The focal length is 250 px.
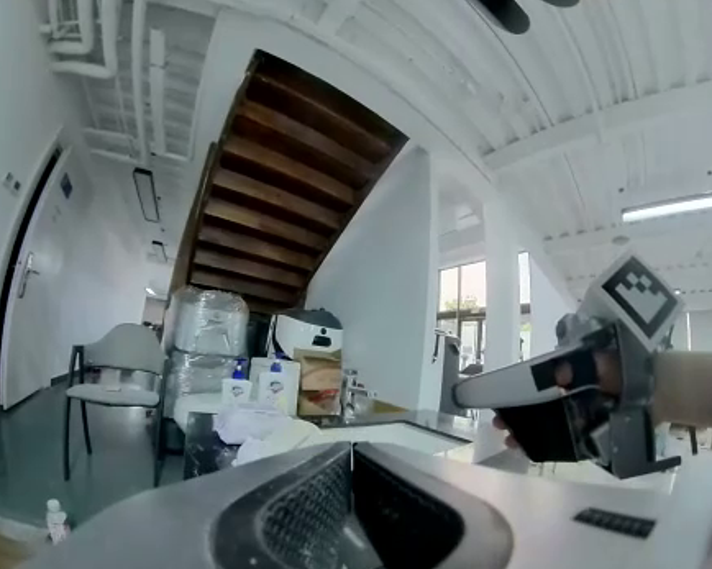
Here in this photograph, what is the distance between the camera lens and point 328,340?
71.63 inches

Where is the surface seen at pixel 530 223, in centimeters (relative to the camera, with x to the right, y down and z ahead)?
(223.7, -83.9, 286.7)

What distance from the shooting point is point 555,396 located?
5.27 inches

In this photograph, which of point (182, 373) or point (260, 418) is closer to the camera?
point (260, 418)

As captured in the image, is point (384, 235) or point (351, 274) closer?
point (384, 235)

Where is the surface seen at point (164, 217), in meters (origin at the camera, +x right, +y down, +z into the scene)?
(-2.955, -1.154, 3.291)

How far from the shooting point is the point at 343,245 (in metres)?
2.426

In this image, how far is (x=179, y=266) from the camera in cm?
212.4

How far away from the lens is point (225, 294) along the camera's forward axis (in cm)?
155.6

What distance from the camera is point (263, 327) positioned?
201.0 centimetres

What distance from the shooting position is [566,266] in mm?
3499

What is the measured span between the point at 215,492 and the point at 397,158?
2.453 m

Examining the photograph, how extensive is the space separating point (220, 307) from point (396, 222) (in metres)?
1.431

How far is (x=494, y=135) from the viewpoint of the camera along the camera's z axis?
1843 millimetres

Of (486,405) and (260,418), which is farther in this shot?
(260,418)

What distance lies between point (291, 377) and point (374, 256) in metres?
1.164

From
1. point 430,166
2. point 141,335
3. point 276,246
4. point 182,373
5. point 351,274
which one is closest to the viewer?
point 141,335

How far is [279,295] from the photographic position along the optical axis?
2.778 meters

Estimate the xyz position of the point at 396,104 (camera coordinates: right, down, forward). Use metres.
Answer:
(0.269, -1.199, 1.491)

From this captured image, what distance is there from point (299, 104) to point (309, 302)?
6.048 feet

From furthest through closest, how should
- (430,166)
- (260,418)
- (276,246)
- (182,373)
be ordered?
(276,246) > (430,166) > (182,373) > (260,418)

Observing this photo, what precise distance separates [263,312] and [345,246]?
123.1cm

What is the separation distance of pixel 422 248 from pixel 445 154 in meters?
0.842
